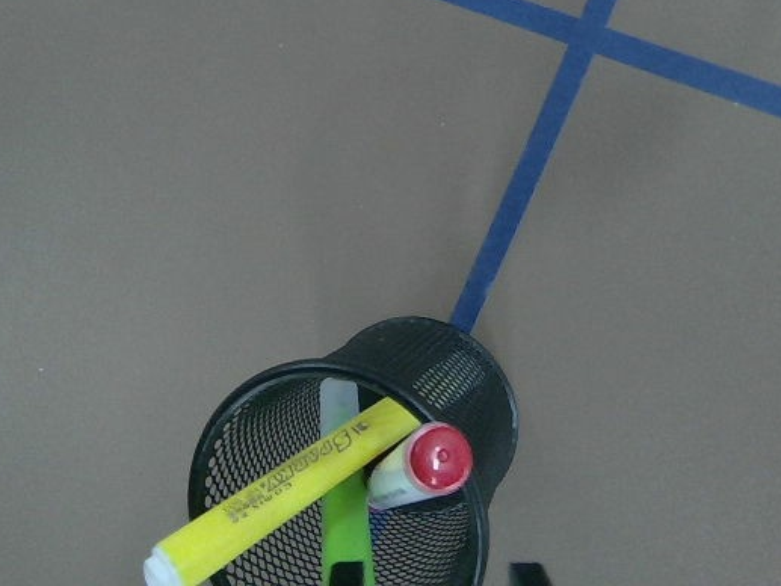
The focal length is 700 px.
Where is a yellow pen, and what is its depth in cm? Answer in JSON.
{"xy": [183, 559], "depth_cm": 19.5}
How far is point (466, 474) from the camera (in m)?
0.20
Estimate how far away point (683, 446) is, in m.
0.26
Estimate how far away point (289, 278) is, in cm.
30.7
